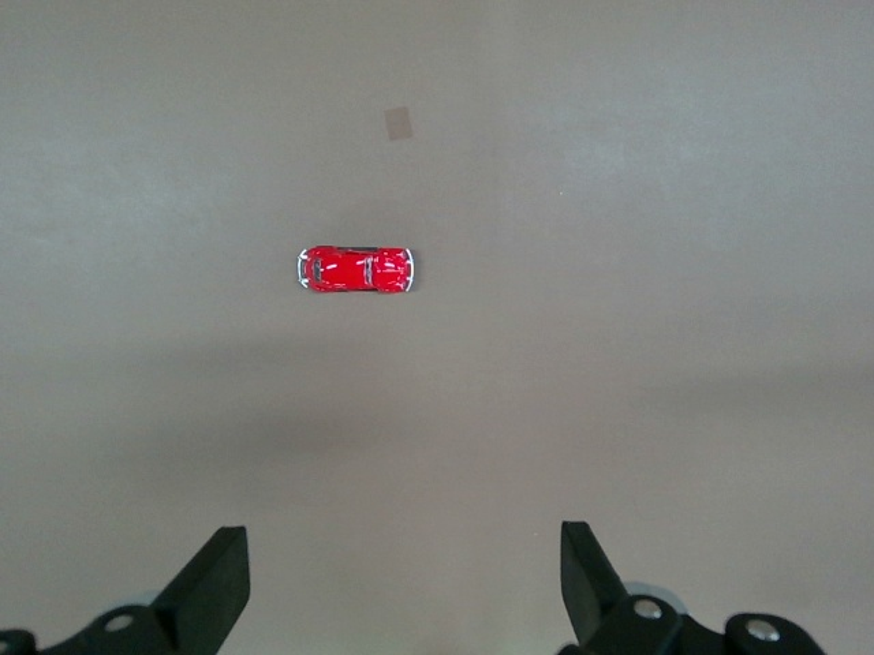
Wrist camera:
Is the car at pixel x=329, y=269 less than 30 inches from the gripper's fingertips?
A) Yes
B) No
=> A
